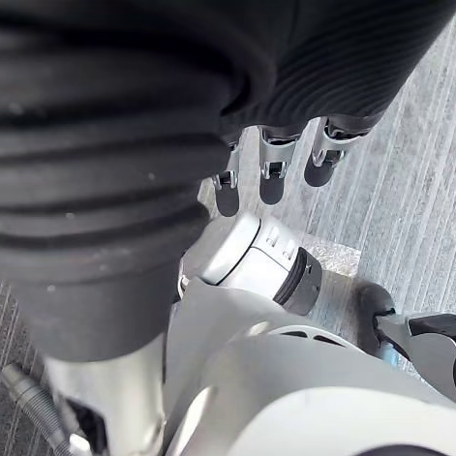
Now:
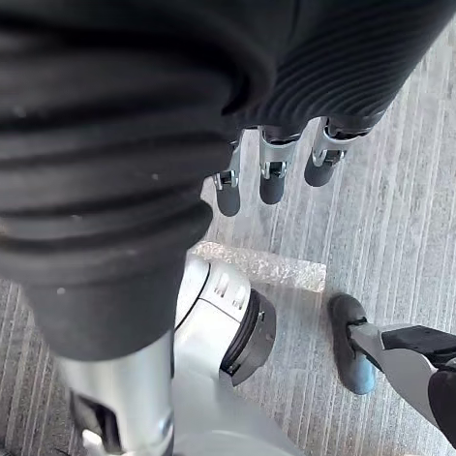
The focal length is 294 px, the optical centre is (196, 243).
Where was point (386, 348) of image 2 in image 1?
[413, 333]
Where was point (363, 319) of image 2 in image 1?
[391, 311]
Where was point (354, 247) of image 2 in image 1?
[392, 236]
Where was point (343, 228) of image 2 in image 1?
[382, 216]
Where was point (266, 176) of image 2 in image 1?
on the gripper
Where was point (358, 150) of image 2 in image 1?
[408, 139]
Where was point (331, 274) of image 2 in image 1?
[365, 260]
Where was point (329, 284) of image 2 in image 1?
[362, 269]
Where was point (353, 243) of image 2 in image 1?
[391, 232]
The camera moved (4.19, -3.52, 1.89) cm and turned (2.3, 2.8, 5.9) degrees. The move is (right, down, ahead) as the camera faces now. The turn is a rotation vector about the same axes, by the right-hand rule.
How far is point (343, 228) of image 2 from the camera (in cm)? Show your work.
In image 1: (382, 216)
Lens distortion: small
Without the rotation = (382, 216) rotated by (-2.3, -2.8, -5.9) degrees = (359, 211)
Disparity in y = 211 - 228 = -17 px
Pixels from centre = 211 - 243 = -32 px
Depth = (focal length * move down - pixels from centre * move ahead) / disparity = (294 * (-3.52) - (-32) * 1.89) / (-17) = (-1034.88 - (-60.48)) / (-17) = -974.4 / (-17) = 57.3 cm
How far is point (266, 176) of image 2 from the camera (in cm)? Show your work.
In image 1: it moves with the camera, so can't triangulate
Estimated depth ~ 17.5 cm
